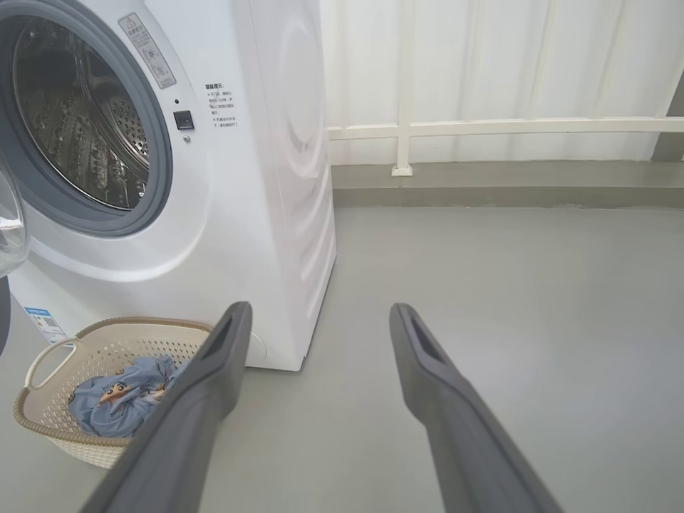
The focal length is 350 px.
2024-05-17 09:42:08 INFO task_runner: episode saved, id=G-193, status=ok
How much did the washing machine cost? Can't tell from the photo.
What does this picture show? It shows an open front-loading washing machine beside a laundry basket on a grey floor, with two gripper fingers reaching in from the bottom.
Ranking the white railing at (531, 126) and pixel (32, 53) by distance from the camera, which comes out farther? white railing at (531, 126)
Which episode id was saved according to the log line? The saved episode id is G-193.
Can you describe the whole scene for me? A white front-loading washer stands on the left with its round door open, and a beige basket holding some blue fabric sits in front of it. The floor is smooth and grey, and a white railing runs along a low ledge at the back. Two dark grey gripper fingers extend into view from the bottom edge.
